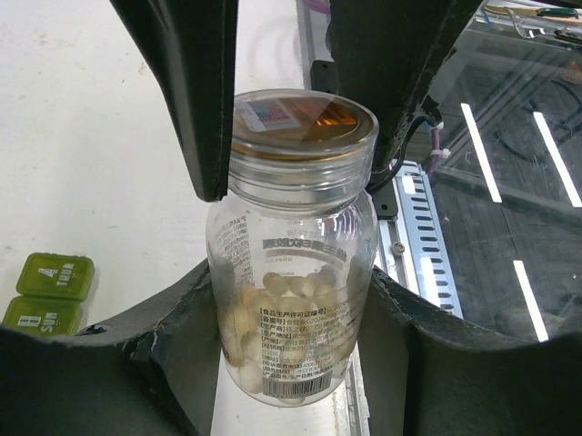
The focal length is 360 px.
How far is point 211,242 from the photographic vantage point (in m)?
0.101

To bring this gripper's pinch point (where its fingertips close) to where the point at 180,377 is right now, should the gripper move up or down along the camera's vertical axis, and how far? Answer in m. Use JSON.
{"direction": "down", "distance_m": 0.020}

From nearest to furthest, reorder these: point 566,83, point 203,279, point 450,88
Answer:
point 203,279 → point 450,88 → point 566,83

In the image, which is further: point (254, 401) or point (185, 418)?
point (254, 401)

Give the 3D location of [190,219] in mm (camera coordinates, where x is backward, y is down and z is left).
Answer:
(-294, -2, 83)

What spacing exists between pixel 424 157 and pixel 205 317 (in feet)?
1.120

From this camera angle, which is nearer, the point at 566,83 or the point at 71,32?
the point at 71,32

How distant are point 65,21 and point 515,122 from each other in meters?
0.525

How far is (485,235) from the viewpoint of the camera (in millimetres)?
355

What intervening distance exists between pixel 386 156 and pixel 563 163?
45.8 centimetres

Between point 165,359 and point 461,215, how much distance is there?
34.9 centimetres

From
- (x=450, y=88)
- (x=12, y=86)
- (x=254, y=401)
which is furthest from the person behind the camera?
(x=450, y=88)

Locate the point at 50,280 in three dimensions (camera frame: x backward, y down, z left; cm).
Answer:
(-22.9, 3.8, 15.6)

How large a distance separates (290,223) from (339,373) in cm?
6.6

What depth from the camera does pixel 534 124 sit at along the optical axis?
453mm

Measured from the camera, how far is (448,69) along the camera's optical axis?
0.465 metres

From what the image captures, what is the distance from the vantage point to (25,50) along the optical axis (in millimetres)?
330

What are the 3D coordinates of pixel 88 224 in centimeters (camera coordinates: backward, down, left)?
(-27.3, 0.2, 15.7)

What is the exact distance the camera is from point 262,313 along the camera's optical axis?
9.6cm

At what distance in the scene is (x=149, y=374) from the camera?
0.068 meters

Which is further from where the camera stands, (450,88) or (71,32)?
(450,88)

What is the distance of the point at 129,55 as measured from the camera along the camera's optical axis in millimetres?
355

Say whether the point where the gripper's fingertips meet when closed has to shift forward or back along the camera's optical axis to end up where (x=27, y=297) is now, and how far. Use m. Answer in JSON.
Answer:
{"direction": "forward", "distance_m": 0.073}

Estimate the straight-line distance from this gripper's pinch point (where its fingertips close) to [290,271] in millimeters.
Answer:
61

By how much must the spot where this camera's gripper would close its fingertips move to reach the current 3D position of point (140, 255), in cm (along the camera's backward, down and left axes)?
(-12.2, 0.8, 11.6)

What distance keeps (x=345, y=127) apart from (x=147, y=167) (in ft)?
0.867

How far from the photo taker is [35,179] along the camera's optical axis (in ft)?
0.918
